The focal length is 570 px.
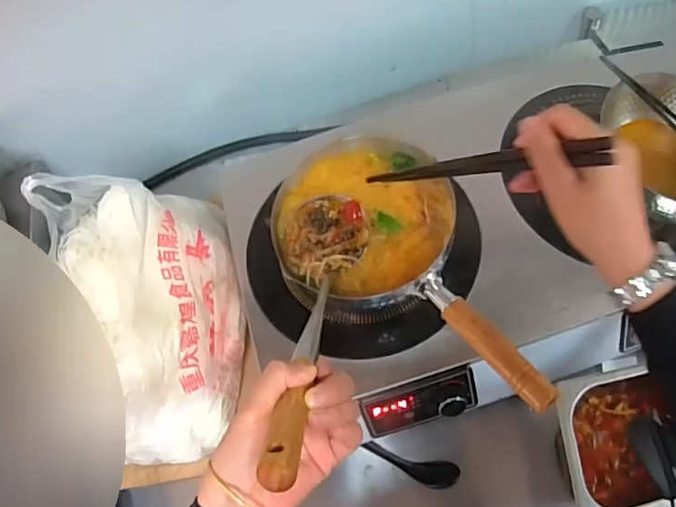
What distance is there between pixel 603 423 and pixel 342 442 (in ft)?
1.237

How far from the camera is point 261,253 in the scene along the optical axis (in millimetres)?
715

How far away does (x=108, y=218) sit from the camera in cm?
69.8

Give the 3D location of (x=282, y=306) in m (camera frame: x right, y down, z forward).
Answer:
(-0.065, 0.063, 0.664)

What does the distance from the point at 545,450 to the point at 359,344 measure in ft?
0.984

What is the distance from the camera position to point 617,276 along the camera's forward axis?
35.3 cm

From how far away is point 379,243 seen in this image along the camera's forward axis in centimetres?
61.9

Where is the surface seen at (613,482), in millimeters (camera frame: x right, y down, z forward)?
(318, 252, 551)

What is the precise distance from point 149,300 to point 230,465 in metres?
0.282

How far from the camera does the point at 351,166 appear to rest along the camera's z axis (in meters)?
0.657

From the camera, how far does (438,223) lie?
0.628 meters

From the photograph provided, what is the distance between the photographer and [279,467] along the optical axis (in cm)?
27.8

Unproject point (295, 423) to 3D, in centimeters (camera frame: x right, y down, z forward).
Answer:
(-2.5, 9.7, 31.5)

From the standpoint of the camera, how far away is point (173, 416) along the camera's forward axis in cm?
62.0

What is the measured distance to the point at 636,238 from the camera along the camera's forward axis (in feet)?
1.126
